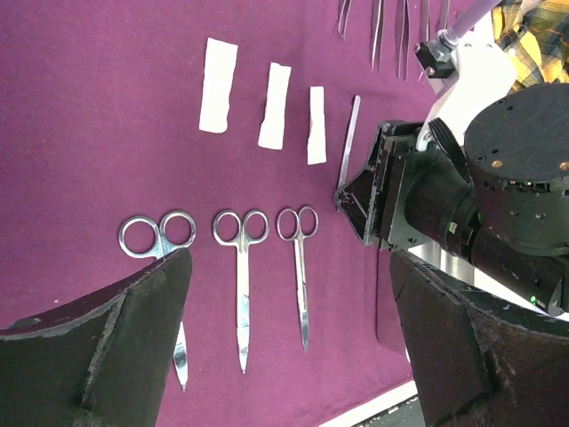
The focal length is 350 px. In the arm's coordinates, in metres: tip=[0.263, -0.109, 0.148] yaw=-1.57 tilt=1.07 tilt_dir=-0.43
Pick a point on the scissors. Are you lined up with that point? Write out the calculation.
Scissors: pixel (163, 246)
Going straight down, the gripper lands at: (184, 247)
Offset right in the picture ~ -0.016 m
Offset up in the picture ~ 0.001 m
Picture right, in the arm's axes = (cos(yaw), sin(yaw)) = (cos(-1.57), sin(-1.57)) = (0.001, -1.000)
Picture up, in the arm's axes = (-sin(yaw), cos(yaw)) = (1.000, 0.001)
Move = offset right * picture right + offset up * picture up = -0.016 * (0.001, -1.000) + 0.001 * (1.000, 0.001) = (0.001, 0.016) m
Target = tip + move = (0.263, -0.109) + (0.001, 0.016) = (0.264, -0.093) m
Distance to move = sqrt(0.001**2 + 0.016**2) = 0.016 m
Lined up (within 0.02 m)? 0.016 < 0.02, so yes
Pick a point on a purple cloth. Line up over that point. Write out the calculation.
Purple cloth: pixel (103, 147)
Going straight down, the gripper lands at: (184, 247)
Offset right in the picture ~ -0.056 m
Offset up in the picture ~ 0.066 m
Picture right, in the arm's axes = (cos(yaw), sin(yaw)) = (cos(-1.57), sin(-1.57)) = (0.001, -1.000)
Picture up, in the arm's axes = (-sin(yaw), cos(yaw)) = (1.000, 0.001)
Move = offset right * picture right + offset up * picture up = -0.056 * (0.001, -1.000) + 0.066 * (1.000, 0.001) = (0.066, 0.056) m
Target = tip + move = (0.263, -0.109) + (0.066, 0.056) = (0.329, -0.053) m
Distance to move = sqrt(0.066**2 + 0.056**2) = 0.087 m
Lined up to begin with (within 0.02 m)? 0.087 >= 0.02, so no
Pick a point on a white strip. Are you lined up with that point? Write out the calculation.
White strip: pixel (220, 52)
Going straight down, the gripper lands at: (184, 247)
Offset right in the picture ~ 0.022 m
Offset up in the picture ~ 0.150 m
Picture right, in the arm's axes = (cos(yaw), sin(yaw)) = (cos(-1.57), sin(-1.57)) = (0.001, -1.000)
Picture up, in the arm's axes = (-sin(yaw), cos(yaw)) = (1.000, 0.001)
Move = offset right * picture right + offset up * picture up = 0.022 * (0.001, -1.000) + 0.150 * (1.000, 0.001) = (0.150, -0.022) m
Target = tip + move = (0.263, -0.109) + (0.150, -0.022) = (0.413, -0.131) m
Distance to move = sqrt(0.150**2 + (-0.022)**2) = 0.152 m
Lined up (within 0.02 m)? 0.152 >= 0.02, so no
